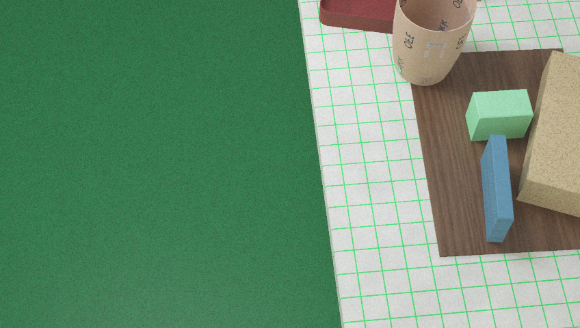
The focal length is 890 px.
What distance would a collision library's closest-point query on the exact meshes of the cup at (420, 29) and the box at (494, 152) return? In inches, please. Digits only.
4.4

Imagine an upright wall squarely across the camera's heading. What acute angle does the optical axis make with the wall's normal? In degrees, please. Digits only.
60

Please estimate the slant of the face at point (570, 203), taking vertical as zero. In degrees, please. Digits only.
0

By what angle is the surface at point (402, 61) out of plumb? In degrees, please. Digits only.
7

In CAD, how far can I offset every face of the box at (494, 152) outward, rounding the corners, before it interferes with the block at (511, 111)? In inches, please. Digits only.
1.1

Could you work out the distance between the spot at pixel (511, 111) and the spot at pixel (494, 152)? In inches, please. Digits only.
2.7

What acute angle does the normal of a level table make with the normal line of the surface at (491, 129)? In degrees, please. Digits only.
90

